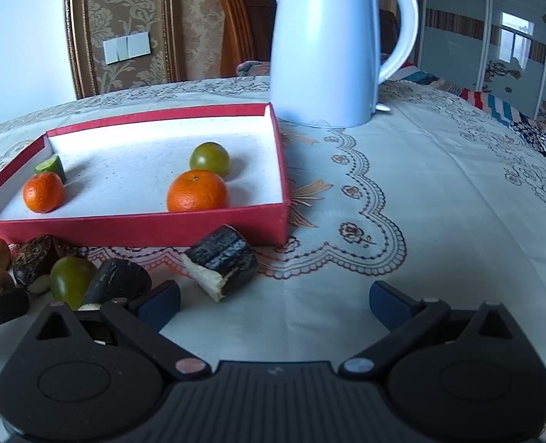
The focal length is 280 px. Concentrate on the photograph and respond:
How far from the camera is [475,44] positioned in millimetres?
2148

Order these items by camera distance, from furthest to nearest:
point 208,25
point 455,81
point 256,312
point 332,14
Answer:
point 455,81
point 208,25
point 332,14
point 256,312

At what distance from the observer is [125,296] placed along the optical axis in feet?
0.376

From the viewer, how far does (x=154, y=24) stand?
81.0 cm

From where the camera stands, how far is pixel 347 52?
11.83 inches

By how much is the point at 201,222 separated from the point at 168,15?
1075mm

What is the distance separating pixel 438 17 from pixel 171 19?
3183mm

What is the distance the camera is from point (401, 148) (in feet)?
0.989

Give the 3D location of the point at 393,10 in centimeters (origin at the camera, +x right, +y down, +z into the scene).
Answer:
(109.9, -191.4, 191.9)

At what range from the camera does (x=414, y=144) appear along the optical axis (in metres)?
0.313

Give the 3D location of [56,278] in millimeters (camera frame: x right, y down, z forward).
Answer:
(-123, 33, 128)

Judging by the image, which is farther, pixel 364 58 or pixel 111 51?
pixel 111 51

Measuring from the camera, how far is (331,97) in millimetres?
332

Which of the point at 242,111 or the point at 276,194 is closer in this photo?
the point at 276,194

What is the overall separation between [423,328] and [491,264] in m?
0.154

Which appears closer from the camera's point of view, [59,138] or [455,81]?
[59,138]

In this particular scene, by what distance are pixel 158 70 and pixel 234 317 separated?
108.8cm

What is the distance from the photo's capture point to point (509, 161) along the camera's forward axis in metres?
0.299

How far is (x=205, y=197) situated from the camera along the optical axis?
0.584ft

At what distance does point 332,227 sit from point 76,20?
1025mm

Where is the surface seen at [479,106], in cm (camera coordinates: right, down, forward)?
(130.1, -71.5, 136.1)

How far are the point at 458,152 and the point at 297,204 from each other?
246 millimetres

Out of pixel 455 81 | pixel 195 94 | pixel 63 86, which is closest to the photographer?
pixel 195 94
